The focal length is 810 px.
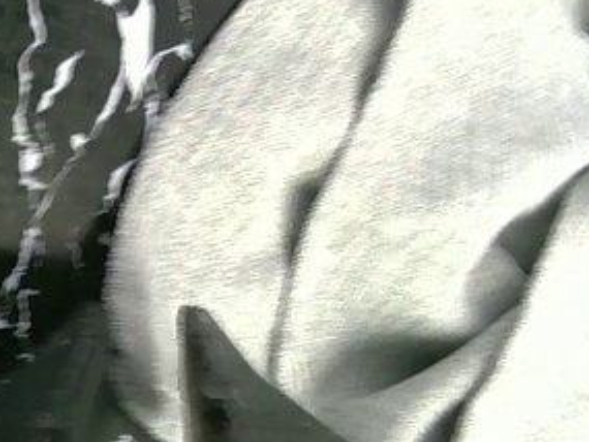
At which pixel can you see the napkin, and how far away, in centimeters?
[461,197], 21.1 centimeters

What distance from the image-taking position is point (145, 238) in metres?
0.153

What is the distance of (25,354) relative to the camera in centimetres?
13.7

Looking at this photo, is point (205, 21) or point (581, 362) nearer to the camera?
point (205, 21)

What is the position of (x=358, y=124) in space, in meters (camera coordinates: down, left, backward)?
(-0.022, -0.014, -0.188)

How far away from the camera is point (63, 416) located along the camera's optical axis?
0.090 metres

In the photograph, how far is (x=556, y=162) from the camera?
0.240 meters

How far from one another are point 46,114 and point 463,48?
11.6cm

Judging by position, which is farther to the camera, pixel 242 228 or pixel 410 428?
pixel 410 428

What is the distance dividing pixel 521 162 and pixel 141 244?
11.8 centimetres

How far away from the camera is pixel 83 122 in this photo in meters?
0.138

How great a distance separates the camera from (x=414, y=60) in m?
0.197

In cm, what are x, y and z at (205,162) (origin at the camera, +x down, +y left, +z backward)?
(-1.2, 1.8, -16.1)

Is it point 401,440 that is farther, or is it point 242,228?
point 401,440

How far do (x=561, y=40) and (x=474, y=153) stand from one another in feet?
0.163

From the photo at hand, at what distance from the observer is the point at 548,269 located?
0.773ft

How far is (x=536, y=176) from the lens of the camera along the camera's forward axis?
9.17 inches
